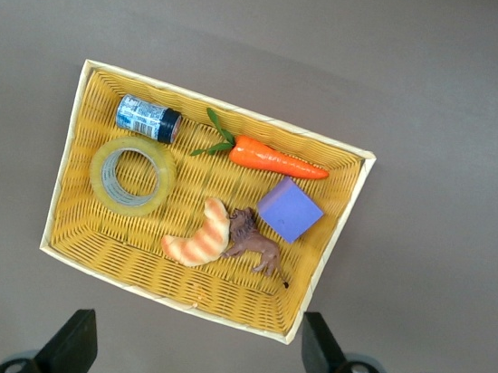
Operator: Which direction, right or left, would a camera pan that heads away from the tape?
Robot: right
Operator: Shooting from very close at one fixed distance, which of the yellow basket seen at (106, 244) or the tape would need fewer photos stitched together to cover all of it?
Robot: the tape
